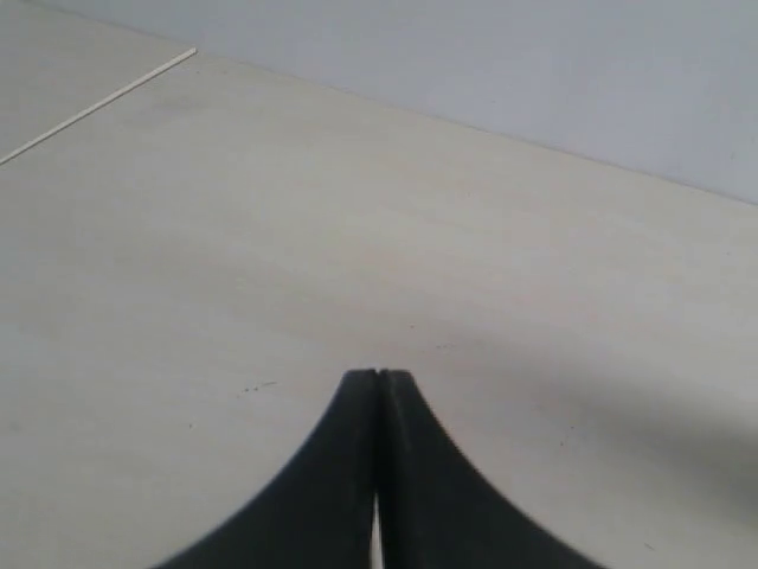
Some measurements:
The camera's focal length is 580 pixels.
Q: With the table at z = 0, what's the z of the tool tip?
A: About 0.161 m
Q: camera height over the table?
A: About 0.259 m
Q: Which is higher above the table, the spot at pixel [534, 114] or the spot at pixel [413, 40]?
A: The spot at pixel [413, 40]
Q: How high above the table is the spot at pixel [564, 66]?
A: About 0.083 m
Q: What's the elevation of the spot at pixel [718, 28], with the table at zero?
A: About 0.150 m
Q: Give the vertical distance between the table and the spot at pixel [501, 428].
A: About 0.000 m
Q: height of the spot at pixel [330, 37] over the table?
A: About 0.052 m
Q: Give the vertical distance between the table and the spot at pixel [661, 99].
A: About 0.076 m
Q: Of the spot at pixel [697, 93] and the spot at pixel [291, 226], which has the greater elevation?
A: The spot at pixel [697, 93]
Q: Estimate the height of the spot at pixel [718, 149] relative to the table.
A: About 0.043 m
